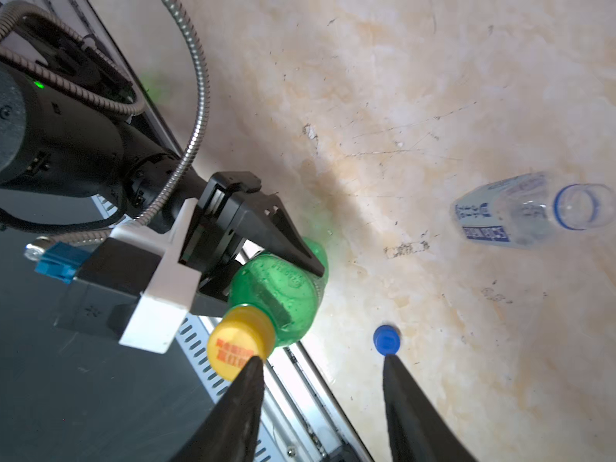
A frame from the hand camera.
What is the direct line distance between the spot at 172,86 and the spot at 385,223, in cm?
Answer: ~33.8 centimetres
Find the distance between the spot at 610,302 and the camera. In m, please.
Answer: ~0.303 metres
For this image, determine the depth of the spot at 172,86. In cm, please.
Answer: ~36.5 centimetres
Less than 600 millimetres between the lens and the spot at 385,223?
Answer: yes
